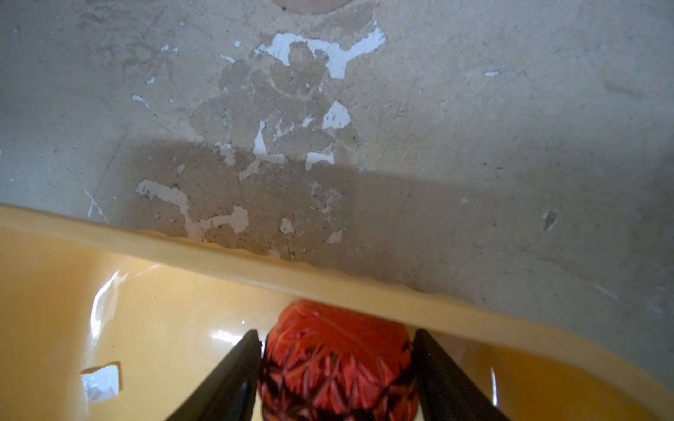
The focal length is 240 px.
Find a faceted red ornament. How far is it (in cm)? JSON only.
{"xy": [338, 354], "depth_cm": 6.9}
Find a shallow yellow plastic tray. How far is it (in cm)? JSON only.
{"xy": [144, 301], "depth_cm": 12.9}
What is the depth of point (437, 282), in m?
0.11
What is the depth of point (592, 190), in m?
0.11
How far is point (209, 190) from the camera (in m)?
0.13
